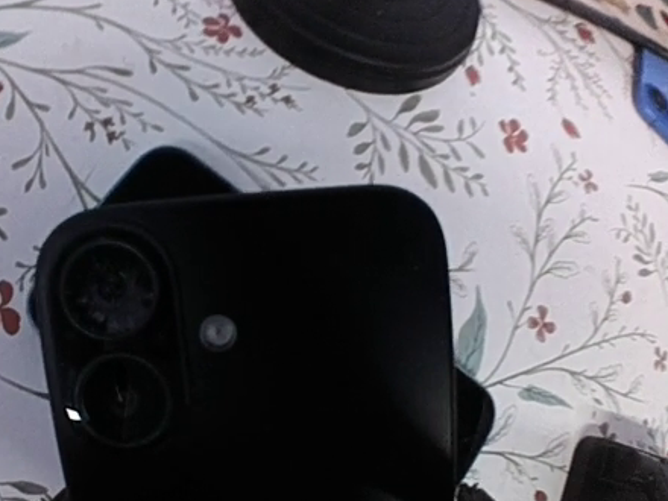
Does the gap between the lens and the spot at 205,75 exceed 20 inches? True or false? false
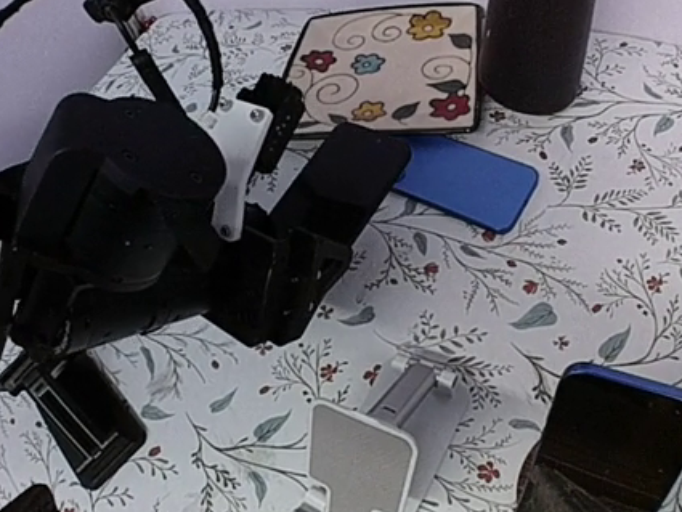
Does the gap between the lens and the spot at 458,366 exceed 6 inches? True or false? true
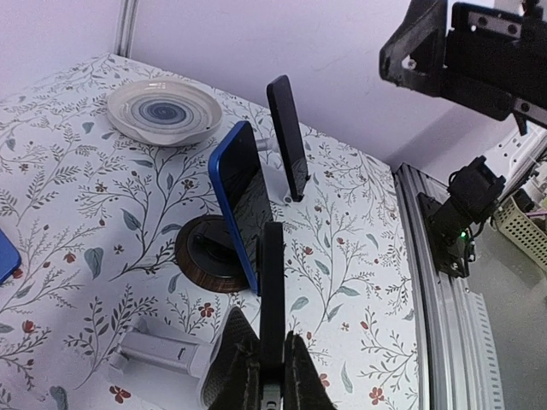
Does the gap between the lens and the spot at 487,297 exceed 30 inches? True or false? false
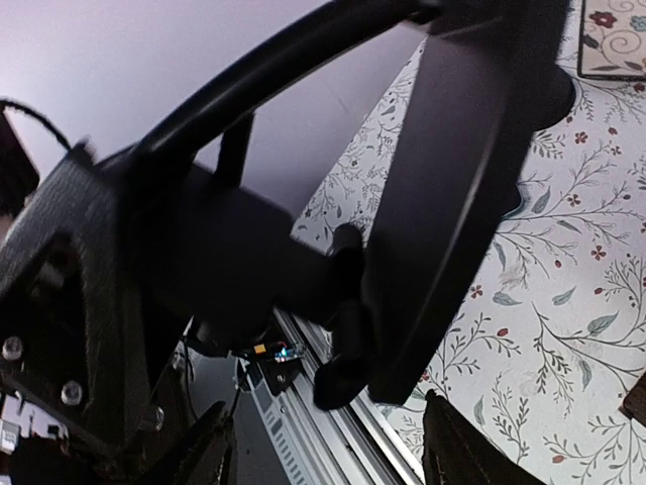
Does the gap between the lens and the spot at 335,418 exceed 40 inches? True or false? false
